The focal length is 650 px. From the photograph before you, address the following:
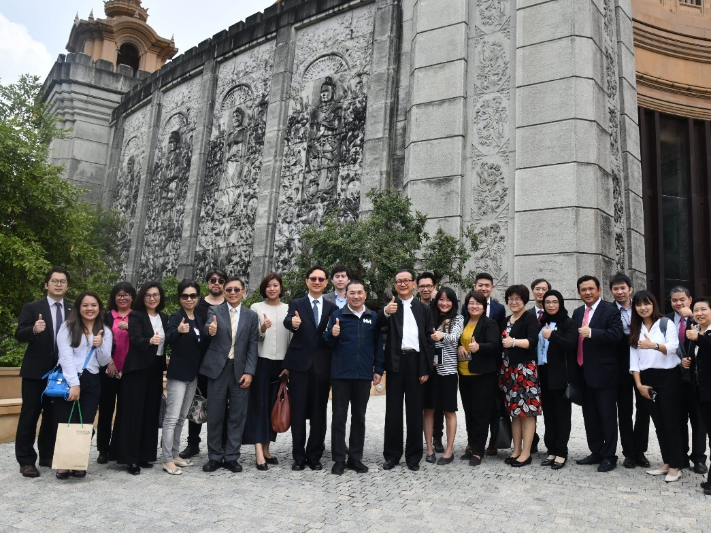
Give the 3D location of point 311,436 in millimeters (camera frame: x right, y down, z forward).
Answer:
(-405, 1566, 6012)

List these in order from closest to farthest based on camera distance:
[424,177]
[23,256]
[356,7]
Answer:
[23,256] → [424,177] → [356,7]

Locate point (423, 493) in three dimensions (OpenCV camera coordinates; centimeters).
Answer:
(53, 176, 504)

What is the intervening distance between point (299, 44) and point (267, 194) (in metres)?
4.34

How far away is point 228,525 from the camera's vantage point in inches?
166

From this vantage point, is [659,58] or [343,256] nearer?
[343,256]

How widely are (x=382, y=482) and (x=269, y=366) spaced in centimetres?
162

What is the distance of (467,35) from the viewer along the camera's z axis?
1261cm

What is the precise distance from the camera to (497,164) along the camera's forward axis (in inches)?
463

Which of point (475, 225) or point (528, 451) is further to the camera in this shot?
point (475, 225)

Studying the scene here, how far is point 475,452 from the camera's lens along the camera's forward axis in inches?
241

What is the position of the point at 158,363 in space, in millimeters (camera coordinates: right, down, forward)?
(-1830, 900, 6106)

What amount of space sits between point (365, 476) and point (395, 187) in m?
9.07

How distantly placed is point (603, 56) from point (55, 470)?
11.1m

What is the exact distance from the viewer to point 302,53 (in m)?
17.7

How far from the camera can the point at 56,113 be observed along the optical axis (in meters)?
26.2

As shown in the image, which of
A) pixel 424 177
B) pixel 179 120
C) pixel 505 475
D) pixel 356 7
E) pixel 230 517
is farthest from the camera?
pixel 179 120

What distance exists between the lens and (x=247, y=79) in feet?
63.6

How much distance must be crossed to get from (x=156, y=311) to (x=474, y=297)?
10.1ft

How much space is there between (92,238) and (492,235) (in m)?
16.0

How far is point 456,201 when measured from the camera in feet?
38.9

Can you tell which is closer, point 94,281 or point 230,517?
point 230,517

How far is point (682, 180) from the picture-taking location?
17.1 metres
